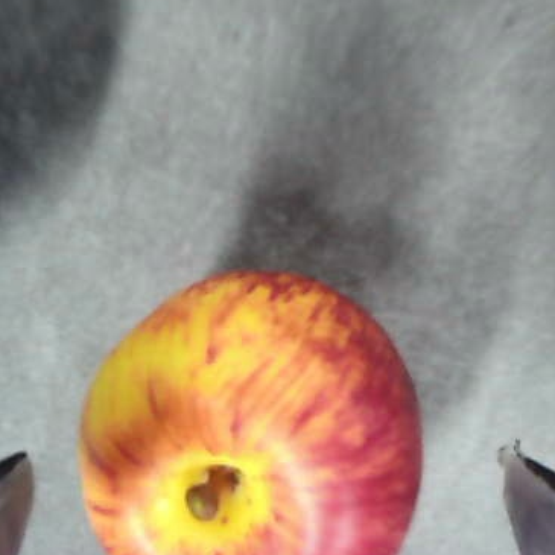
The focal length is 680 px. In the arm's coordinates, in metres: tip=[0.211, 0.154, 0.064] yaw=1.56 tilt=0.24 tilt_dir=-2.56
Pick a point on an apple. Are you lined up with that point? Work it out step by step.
Apple: pixel (251, 428)
Going straight down, the gripper lands at: (277, 470)
Gap right in the picture ≈ -0.003 m
Gap up in the picture ≈ 0.013 m
Picture right, in the arm's axes = (cos(yaw), sin(yaw)) = (cos(1.56), sin(1.56)) = (0.011, 1.000)
Picture up, in the arm's axes = (-sin(yaw), cos(yaw)) = (-1.000, 0.011)
Move = gap right × picture right + gap up × picture up = -0.003 × (0.011, 1.000) + 0.013 × (-1.000, 0.011) = (-0.013, -0.003) m
Target = tip + move = (0.211, 0.154) + (-0.013, -0.003) = (0.198, 0.151) m
Distance to move = √((-0.013)² + (-0.003)²) = 0.013 m
Lined up (within 0.02 m)? 0.013 < 0.02, so yes
